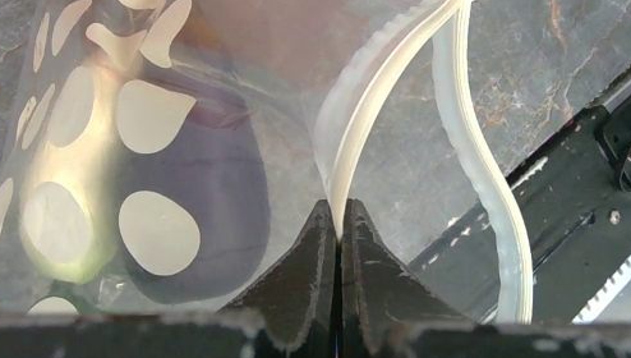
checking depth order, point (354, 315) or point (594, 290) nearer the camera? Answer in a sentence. Between point (594, 290) and point (354, 315), the nearer to the camera turns out to be point (354, 315).
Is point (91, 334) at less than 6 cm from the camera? yes
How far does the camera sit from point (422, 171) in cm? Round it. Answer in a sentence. The z-distance from the camera to point (422, 171) is 39 cm.
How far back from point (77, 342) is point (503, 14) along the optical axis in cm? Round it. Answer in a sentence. Behind point (77, 342), at a greater camera distance, sits point (503, 14), by 39 cm.
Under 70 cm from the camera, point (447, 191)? yes
